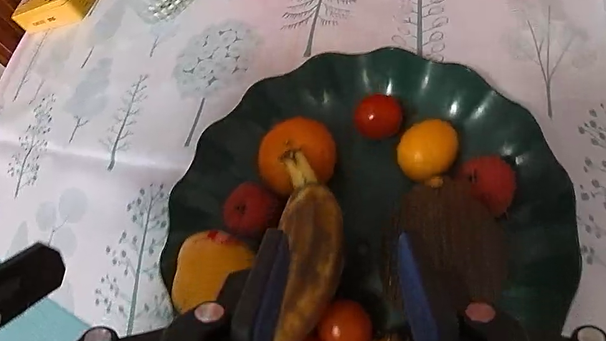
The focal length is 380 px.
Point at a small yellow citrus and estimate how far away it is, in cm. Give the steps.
Location: (427, 149)
Endpoints: (396, 150), (458, 150)
Span in the image = 458 − 396 = 62 px
Physical span ≈ 3.4 cm
Distance = focal length × physical span ÷ span in the image = 380 × 3.4 ÷ 62 = 20.8 cm
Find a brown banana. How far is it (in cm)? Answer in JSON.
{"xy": [311, 260], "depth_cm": 16.0}
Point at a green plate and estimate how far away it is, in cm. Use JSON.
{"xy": [541, 204], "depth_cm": 18.4}
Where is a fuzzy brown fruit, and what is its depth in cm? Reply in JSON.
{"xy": [460, 242], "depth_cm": 14.8}
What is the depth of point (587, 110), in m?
0.218
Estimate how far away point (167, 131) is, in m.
0.284
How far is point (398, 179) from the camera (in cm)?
22.1
